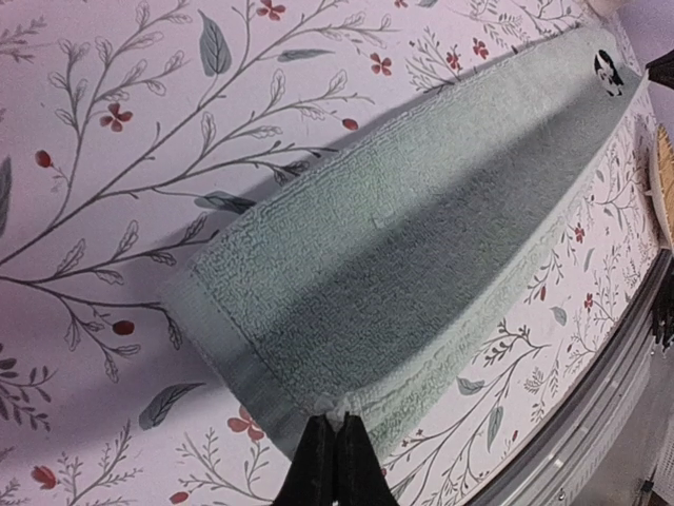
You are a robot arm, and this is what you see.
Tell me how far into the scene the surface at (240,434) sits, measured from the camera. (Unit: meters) 0.132 m
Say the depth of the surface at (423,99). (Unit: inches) 7.0 in
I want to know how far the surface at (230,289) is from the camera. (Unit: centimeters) 11.7 cm
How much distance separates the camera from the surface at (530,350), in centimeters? 21.5 cm
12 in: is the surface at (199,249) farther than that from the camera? no
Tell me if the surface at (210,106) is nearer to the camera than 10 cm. no
